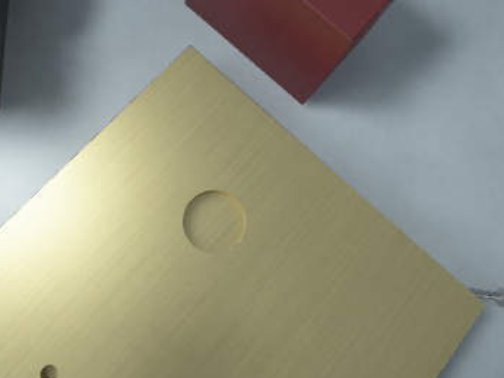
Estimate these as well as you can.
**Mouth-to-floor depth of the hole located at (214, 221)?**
7 millimeters.

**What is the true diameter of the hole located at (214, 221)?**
28 millimeters.

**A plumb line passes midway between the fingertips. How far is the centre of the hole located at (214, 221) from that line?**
51 millimeters.

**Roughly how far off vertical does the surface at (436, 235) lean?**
90 degrees.

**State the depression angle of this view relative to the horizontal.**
77 degrees.

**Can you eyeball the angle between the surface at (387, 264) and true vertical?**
90 degrees.

